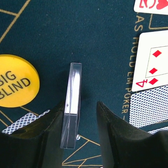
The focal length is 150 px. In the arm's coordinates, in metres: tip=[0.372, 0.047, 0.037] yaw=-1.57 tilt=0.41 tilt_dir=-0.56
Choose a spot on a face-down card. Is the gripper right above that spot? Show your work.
Face-down card: at (162, 101)
Spot straight below the gripper: (79, 97)
Offset right in the image: about 0.106 m
Offset up in the image: about -0.024 m
Image right, in the arm's axes = (cos(yaw), sin(yaw)) = (cos(-1.57), sin(-1.57)) = (0.001, -1.000)
Image up, in the arm's axes = (-sin(yaw), cos(yaw)) = (1.000, 0.001)
Move = offset right * image right + offset up * image up = 0.106 * (0.001, -1.000) + (-0.024) * (1.000, 0.001) = (-0.024, -0.106) m
New position = tip + move = (0.372, 0.047) + (-0.024, -0.106) = (0.348, -0.059) m
Length of the move = sqrt((-0.024)^2 + (-0.106)^2) = 0.109 m
Lined up (within 0.02 m)? 0.109 >= 0.02, so no
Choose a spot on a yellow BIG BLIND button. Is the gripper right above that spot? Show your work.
Yellow BIG BLIND button: at (7, 81)
Spot straight below the gripper: (79, 97)
Offset right in the image: about -0.063 m
Offset up in the image: about 0.030 m
Image right, in the arm's axes = (cos(yaw), sin(yaw)) = (cos(-1.57), sin(-1.57)) = (0.001, -1.000)
Image up, in the arm's axes = (-sin(yaw), cos(yaw)) = (1.000, 0.001)
Move = offset right * image right + offset up * image up = -0.063 * (0.001, -1.000) + 0.030 * (1.000, 0.001) = (0.030, 0.063) m
New position = tip + move = (0.372, 0.047) + (0.030, 0.063) = (0.402, 0.110) m
Length of the move = sqrt(0.030^2 + 0.063^2) = 0.070 m
Lined up (within 0.02 m)? 0.070 >= 0.02, so no
